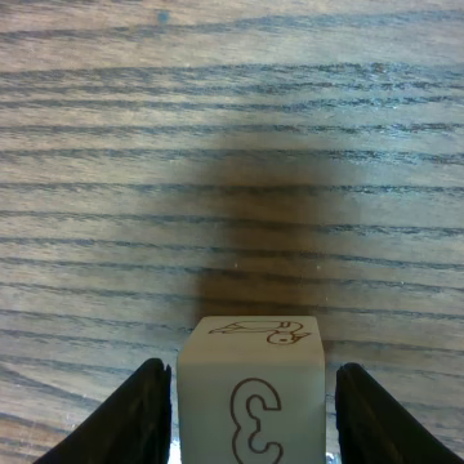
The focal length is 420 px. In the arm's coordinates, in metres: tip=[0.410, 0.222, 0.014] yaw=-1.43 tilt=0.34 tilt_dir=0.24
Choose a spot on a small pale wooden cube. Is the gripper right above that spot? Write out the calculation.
Small pale wooden cube: pixel (246, 374)
Where the gripper would land: (262, 383)
Gap right in the image ≈ -0.002 m
Gap up in the image ≈ 0.008 m
Image right, in the arm's axes = (cos(yaw), sin(yaw)) = (cos(-1.43), sin(-1.43)) = (0.140, -0.990)
Image up, in the arm's axes = (-sin(yaw), cos(yaw)) = (0.990, 0.140)
Move = gap right · image right + gap up · image up = -0.002 · (0.140, -0.990) + 0.008 · (0.990, 0.140) = (0.008, 0.003) m
Target = tip + move = (0.410, 0.222) + (0.008, 0.003) = (0.418, 0.225) m
Length of the move = √(0.008² + 0.003²) = 0.009 m
Lined up (within 0.02 m)? 0.009 < 0.02, so yes
